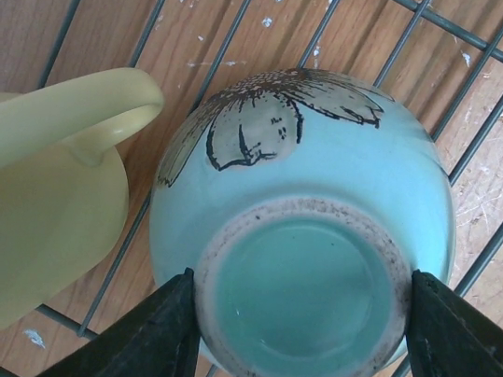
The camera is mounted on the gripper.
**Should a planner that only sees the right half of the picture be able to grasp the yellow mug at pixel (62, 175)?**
no

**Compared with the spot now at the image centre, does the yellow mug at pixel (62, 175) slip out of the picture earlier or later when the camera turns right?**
earlier

